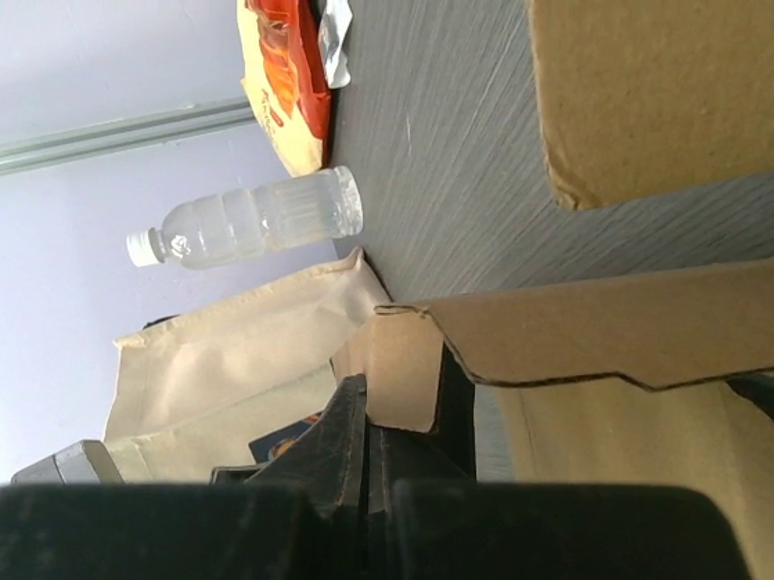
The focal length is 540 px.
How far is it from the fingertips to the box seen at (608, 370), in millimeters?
73
